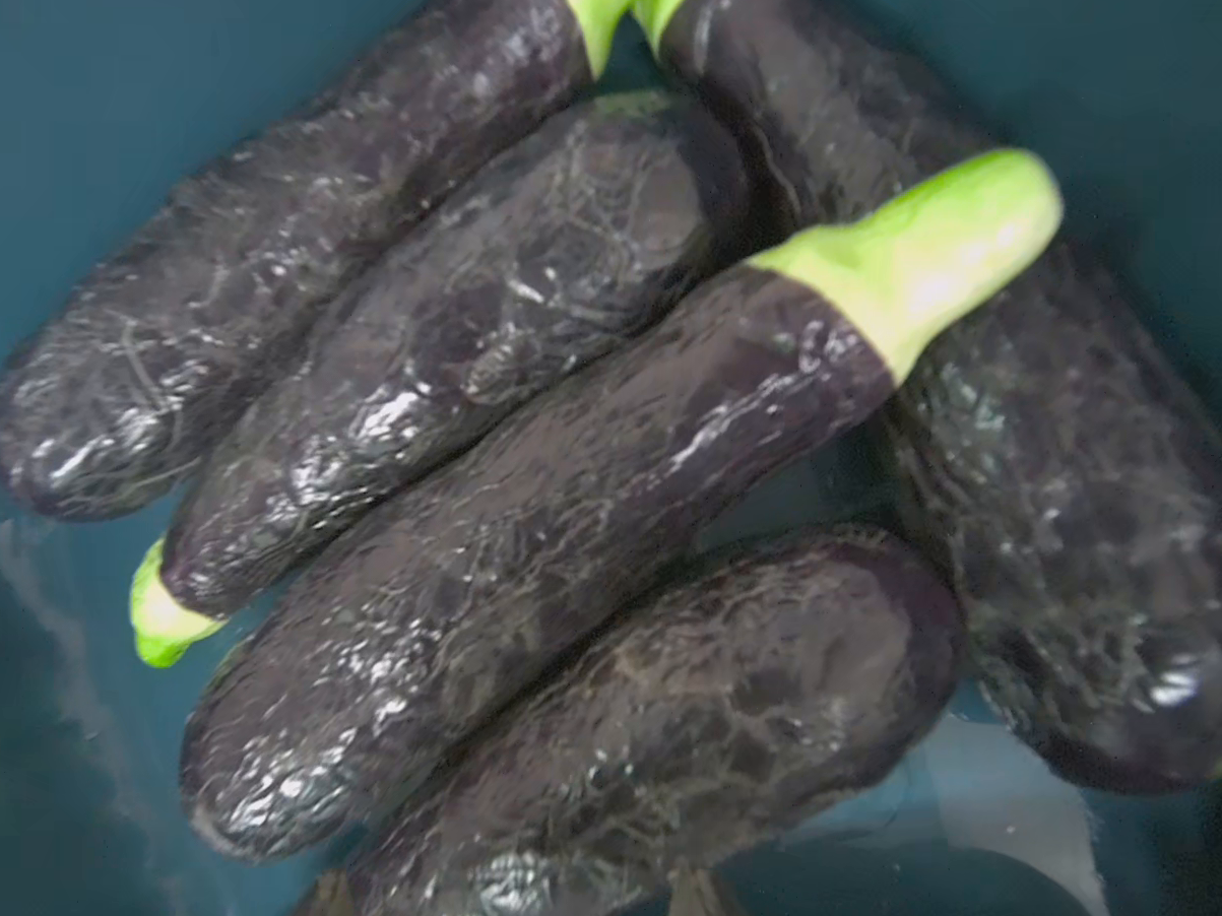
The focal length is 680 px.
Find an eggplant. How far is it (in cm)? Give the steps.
Position in the image: (491, 565)
Edge pixels: (188, 812), (1005, 151)
Apparent size = sqrt((1005 - 188)**2 + (812 - 151)**2) = 1051 px
Physical size ~ 16.0 cm
Distance = focal length * physical size / apparent size = 680 * 16.0 / 1051 = 10.4 cm
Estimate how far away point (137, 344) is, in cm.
13.0
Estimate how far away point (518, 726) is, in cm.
10.9
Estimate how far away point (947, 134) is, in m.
0.100
